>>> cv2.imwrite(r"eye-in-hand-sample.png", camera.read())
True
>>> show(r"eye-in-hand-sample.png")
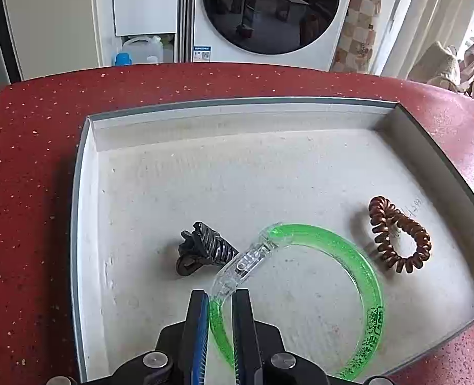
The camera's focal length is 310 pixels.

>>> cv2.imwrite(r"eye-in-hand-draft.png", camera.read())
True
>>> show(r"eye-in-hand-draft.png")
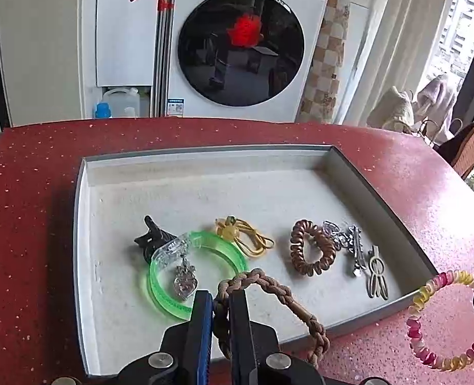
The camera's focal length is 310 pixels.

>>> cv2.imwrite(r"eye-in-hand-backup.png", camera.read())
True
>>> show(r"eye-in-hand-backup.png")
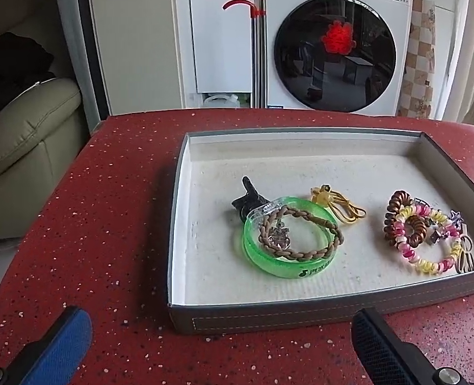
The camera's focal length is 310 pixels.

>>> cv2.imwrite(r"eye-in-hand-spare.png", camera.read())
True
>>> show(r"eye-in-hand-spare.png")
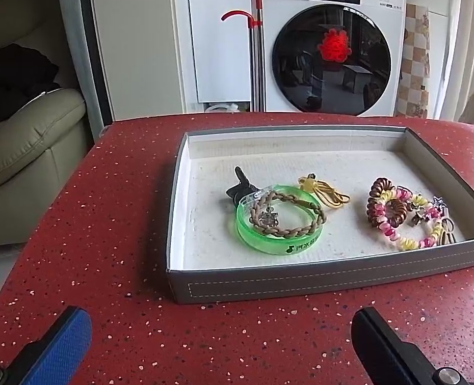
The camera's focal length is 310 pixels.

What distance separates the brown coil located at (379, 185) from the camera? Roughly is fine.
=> 11 inches
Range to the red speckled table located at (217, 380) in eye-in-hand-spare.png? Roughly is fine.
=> 6 inches
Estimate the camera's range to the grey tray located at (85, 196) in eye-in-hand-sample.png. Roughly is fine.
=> 7 inches
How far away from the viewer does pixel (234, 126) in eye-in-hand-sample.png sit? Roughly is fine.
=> 10 inches
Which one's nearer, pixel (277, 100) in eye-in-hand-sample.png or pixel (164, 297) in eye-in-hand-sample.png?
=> pixel (164, 297) in eye-in-hand-sample.png
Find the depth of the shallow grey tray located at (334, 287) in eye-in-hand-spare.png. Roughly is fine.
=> 8 inches
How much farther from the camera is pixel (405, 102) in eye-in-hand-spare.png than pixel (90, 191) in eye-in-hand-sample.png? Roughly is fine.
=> 42 inches
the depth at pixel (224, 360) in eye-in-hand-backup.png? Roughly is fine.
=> 7 inches
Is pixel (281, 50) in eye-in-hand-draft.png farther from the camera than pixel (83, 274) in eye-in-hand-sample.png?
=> yes
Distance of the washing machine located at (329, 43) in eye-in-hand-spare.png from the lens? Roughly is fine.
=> 43 inches
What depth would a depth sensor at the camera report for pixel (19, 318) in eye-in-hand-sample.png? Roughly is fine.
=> 6 inches
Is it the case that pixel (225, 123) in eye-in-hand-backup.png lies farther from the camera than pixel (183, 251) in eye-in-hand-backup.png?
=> yes
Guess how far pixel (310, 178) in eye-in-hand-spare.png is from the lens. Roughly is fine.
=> 11 inches
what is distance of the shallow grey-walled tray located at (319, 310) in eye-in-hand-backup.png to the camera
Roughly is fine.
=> 7 inches
